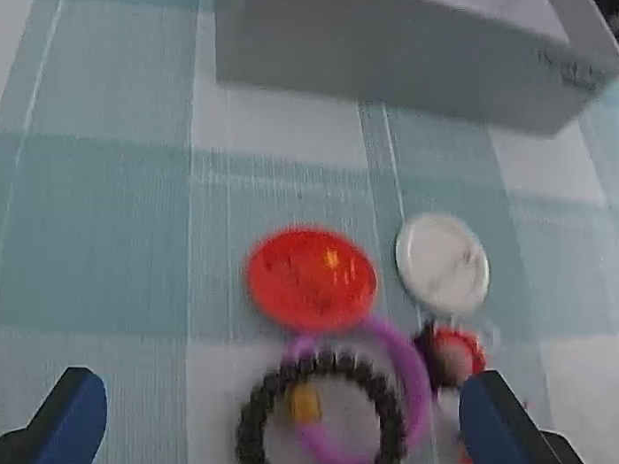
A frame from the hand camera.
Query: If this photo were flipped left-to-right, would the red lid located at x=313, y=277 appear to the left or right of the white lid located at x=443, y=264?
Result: right
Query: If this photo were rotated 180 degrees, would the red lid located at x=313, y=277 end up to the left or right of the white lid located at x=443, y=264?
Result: right
